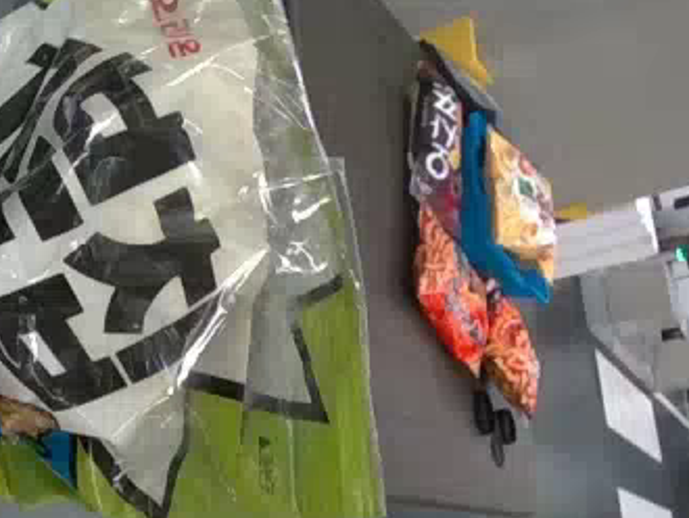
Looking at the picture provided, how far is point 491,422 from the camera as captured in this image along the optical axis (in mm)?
1284

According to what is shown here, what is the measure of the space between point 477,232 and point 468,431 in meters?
0.299

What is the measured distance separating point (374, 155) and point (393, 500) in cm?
46.3

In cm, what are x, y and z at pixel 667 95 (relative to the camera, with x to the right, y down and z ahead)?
(61.2, -31.3, 167.7)

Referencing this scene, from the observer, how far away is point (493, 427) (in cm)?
128.2

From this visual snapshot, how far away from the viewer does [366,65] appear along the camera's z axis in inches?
47.22

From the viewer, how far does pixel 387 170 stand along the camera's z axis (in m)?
1.172

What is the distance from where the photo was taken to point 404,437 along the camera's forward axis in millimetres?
1009

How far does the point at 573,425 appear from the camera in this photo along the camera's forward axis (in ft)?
16.138

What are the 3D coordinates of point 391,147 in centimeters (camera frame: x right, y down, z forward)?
(6.4, -15.9, 120.3)

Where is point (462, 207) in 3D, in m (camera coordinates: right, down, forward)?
(0.175, -0.076, 1.287)

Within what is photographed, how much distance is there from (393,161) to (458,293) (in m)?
0.208

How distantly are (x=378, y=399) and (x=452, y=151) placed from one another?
0.453 m

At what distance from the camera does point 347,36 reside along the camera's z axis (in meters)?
1.174

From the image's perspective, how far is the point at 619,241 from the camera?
7.604 feet

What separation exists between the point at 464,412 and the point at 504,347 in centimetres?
13.4

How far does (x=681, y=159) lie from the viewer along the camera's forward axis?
1.913 meters
